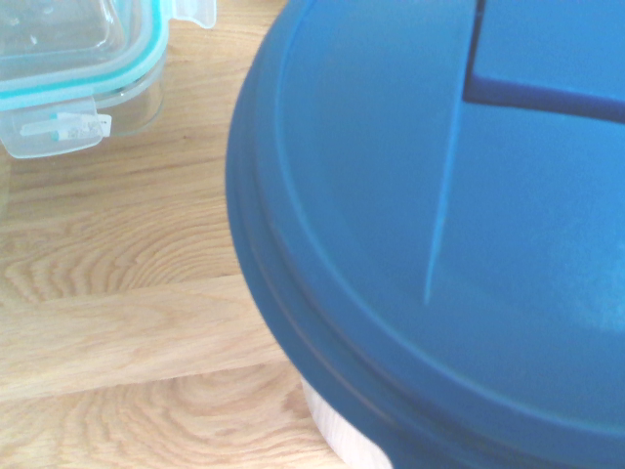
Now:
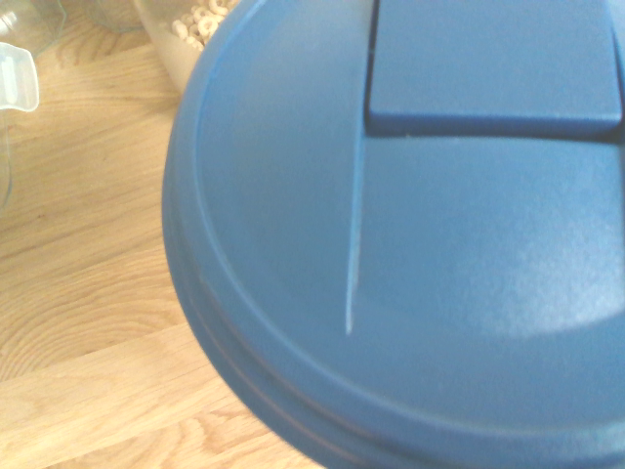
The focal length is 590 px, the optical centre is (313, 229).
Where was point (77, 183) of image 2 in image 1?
[224, 111]
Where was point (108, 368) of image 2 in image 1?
[242, 294]
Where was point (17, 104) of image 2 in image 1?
[196, 17]
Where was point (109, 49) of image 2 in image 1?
out of view
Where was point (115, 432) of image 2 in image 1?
[244, 356]
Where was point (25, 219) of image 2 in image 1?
[171, 137]
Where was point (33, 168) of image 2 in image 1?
[182, 90]
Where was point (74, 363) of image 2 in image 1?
[209, 283]
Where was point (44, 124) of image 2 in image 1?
[196, 49]
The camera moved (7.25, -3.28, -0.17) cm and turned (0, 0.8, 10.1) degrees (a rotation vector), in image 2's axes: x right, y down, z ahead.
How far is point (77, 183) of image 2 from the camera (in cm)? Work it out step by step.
In image 1: (224, 111)
Lens distortion: small
With the camera's turn undone = (224, 111) rotated by (0, -0.8, -10.1) degrees = (196, 129)
Shift in x = 196 - 77 = 119 px
Pixels from centre = 196 - 313 = -117 px
Depth = (focal length * move right - pixels from centre * move ahead) / shift = (590 * 7.25 - (-117) * (-0.17)) / 119 = (4277.5 - 19.89) / 119 = 4257.61 / 119 = 35.8 cm
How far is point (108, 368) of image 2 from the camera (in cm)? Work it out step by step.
In image 1: (242, 294)
Lens distortion: small
With the camera's turn undone = (242, 294) rotated by (0, -0.8, -10.1) degrees = (246, 306)
Shift in x = 246 - 108 = 138 px
Pixels from centre = 246 - 313 = -67 px
Depth = (focal length * move right - pixels from centre * move ahead) / shift = (590 * 7.25 - (-67) * (-0.17)) / 138 = (4277.5 - 11.39) / 138 = 4266.11 / 138 = 30.9 cm
